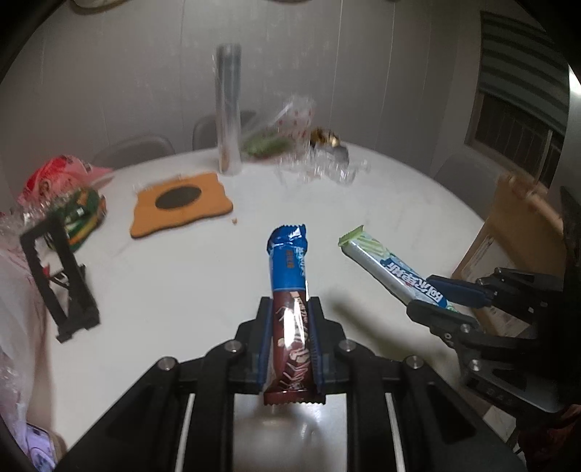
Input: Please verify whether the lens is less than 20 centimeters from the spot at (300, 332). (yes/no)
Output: yes
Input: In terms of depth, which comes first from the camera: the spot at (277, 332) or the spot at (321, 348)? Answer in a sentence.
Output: Comparing the spot at (277, 332) and the spot at (321, 348), the smaller distance from the camera belongs to the spot at (321, 348).
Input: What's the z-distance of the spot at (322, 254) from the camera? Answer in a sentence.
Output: As far as I can tell, the spot at (322, 254) is 30.0 centimeters from the camera.
